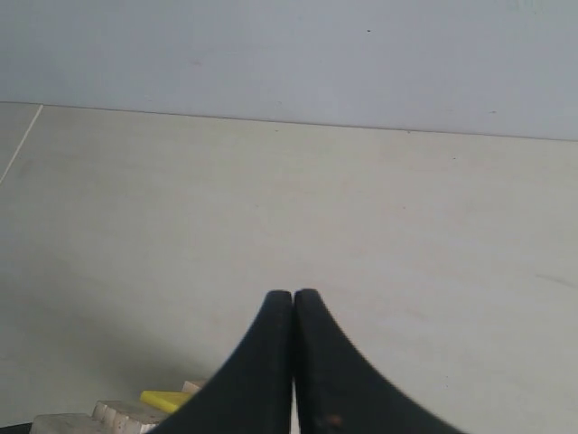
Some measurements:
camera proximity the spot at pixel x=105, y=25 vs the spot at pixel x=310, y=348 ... spot at pixel x=310, y=348
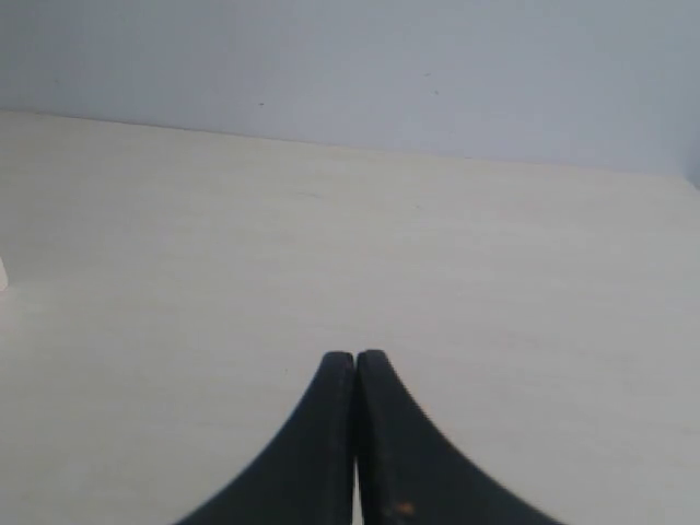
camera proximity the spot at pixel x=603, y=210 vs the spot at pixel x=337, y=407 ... spot at pixel x=337, y=407
